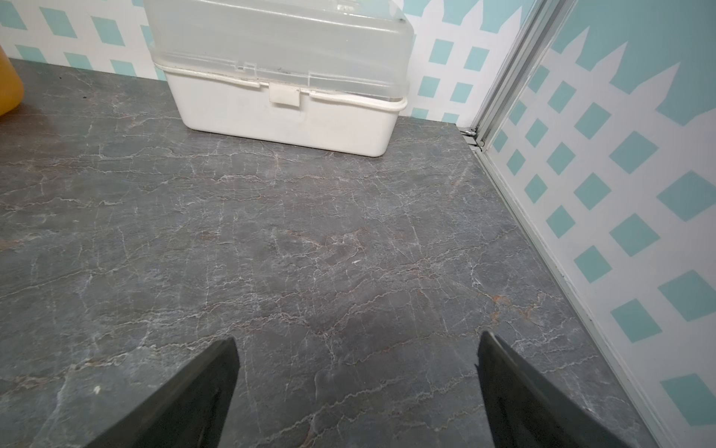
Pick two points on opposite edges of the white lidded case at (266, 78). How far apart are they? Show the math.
Physical size ≈ 24.9 cm
Opposite edges: (167, 78), (407, 78)
Size in pixels = 407 - 167 = 240 px
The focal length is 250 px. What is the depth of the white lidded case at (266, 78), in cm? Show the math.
Depth = focal length · physical size / size in pixels = 250 · 24.9 / 240 = 25.9 cm
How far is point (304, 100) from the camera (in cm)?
27.2
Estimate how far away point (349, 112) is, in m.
0.282
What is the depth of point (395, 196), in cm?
29.3
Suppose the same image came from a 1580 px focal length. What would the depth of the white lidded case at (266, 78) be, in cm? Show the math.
Depth = focal length · physical size / size in pixels = 1580 · 24.9 / 240 = 163.9 cm
